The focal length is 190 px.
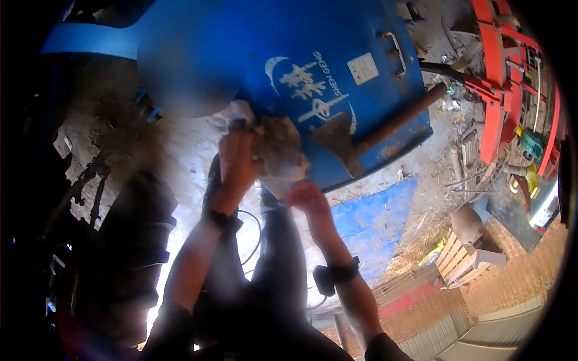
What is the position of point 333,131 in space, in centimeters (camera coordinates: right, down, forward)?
(8.8, -10.6, 37.4)

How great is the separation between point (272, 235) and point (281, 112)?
495 mm

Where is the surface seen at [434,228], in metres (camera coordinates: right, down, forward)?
(2.485, 0.825, 2.413)

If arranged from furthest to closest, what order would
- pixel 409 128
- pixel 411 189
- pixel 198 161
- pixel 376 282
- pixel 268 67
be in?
pixel 376 282 > pixel 411 189 > pixel 198 161 > pixel 409 128 > pixel 268 67

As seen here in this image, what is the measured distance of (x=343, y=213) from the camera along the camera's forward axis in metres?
1.427

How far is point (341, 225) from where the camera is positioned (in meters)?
1.517

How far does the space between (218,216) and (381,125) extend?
1.310 feet

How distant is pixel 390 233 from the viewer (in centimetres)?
195.2

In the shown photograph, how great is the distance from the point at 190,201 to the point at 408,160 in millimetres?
1672

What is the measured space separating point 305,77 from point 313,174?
0.771 ft

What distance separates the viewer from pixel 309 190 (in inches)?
13.74

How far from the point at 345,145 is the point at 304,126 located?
0.324 ft

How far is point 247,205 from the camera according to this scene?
1175mm

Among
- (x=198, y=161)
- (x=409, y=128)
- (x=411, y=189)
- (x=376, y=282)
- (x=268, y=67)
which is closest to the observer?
(x=268, y=67)

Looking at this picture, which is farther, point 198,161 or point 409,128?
point 198,161

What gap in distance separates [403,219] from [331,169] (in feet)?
6.153

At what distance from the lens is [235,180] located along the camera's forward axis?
359 mm

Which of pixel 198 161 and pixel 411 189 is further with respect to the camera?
pixel 411 189

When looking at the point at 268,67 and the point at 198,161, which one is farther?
the point at 198,161

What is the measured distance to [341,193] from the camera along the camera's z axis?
1.302 m

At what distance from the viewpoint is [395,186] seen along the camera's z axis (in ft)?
4.569

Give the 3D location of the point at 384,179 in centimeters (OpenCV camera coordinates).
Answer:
(71.9, -1.6, 130.1)

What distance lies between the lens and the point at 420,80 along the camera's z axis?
12.75 inches
